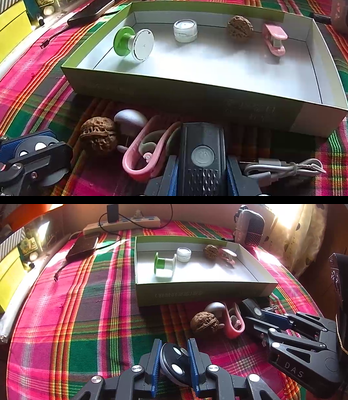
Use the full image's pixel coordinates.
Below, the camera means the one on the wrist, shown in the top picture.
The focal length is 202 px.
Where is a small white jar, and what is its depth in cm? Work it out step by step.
Position in the image: (184, 31)
Edge pixels: (173, 31), (197, 31)
Size in pixels = 197 - 173 = 24 px
True size ~ 2.7 cm
Distance from the camera = focal length * true size / size in pixels = 202 * 2.7 / 24 = 22.7 cm
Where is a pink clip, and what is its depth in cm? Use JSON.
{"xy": [274, 38], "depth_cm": 18.7}
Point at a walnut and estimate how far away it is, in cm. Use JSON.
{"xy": [240, 28], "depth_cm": 20.2}
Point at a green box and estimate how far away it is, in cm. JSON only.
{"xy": [195, 94], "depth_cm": 13.6}
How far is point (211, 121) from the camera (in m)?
0.154
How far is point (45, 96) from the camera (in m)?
0.182
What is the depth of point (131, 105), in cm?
16.4
